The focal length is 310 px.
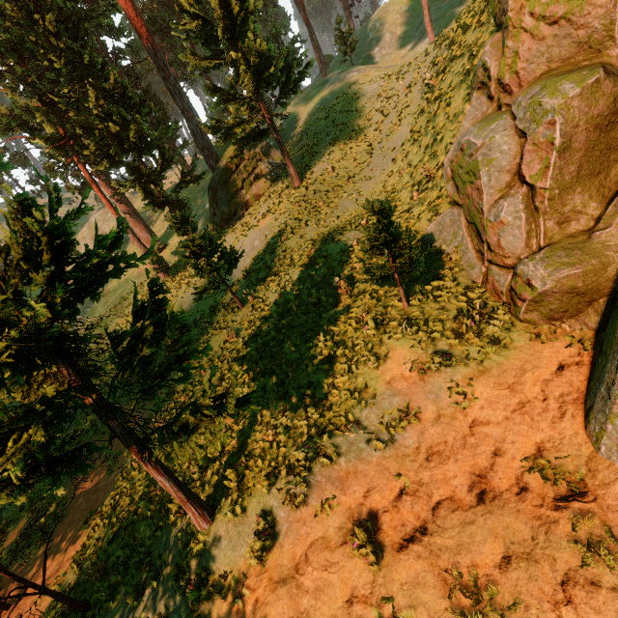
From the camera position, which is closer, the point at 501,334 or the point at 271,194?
the point at 501,334

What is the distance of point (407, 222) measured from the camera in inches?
573

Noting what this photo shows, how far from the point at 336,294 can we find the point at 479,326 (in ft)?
17.7

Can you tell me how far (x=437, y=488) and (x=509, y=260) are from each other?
615 centimetres

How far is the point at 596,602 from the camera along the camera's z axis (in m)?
4.55

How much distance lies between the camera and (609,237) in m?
6.96

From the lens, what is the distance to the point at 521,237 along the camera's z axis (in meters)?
8.12

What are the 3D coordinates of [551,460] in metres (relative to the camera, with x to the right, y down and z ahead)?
(4.85, 3.02, 6.17)

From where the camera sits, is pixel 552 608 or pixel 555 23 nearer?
pixel 552 608

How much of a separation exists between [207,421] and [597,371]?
8316 millimetres

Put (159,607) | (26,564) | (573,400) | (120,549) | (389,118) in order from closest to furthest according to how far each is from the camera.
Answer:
(573,400), (159,607), (120,549), (26,564), (389,118)

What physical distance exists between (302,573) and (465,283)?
9128mm

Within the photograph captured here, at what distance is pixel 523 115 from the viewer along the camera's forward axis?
7594 mm

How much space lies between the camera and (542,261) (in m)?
7.52

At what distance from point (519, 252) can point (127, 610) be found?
1509cm

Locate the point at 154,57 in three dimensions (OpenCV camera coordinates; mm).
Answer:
(-13715, -22399, 27516)

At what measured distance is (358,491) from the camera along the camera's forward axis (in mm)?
7449

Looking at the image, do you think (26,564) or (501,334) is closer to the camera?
(501,334)

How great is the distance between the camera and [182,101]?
29531 millimetres

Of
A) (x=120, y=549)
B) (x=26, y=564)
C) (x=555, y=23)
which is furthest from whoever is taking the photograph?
(x=26, y=564)

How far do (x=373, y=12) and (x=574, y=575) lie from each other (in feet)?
279

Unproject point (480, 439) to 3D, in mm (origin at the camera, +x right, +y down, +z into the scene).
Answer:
(3952, 3017, 7125)

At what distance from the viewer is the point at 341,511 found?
7.30 metres
